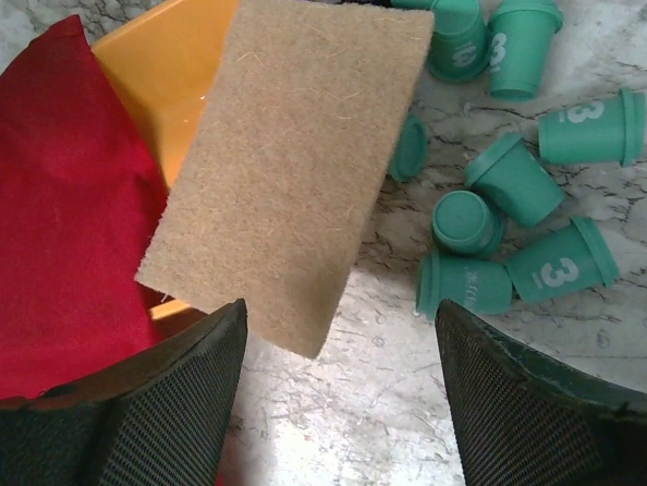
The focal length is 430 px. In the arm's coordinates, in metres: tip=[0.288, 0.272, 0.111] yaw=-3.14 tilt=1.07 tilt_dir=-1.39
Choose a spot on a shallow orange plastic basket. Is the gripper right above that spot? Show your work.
Shallow orange plastic basket: pixel (160, 61)
Going straight down, the gripper lands at: (391, 323)
Gap right in the image ≈ -0.127 m
Gap up in the image ≈ 0.156 m
Image right, in the arm's axes = (cos(yaw), sin(yaw)) = (cos(-3.14), sin(-3.14)) = (-1.000, -0.002)
Image up, in the arm's axes = (-sin(yaw), cos(yaw)) = (0.002, -1.000)
Move = gap right × image right + gap up × image up = -0.127 × (-1.000, -0.002) + 0.156 × (0.002, -1.000) = (0.127, -0.156) m
New position = tip + move = (0.288, 0.272) + (0.127, -0.156) = (0.415, 0.116) m
Length of the move = √(0.127² + (-0.156)²) = 0.201 m
Lined up (within 0.02 m)? 0.201 ≥ 0.02, so no
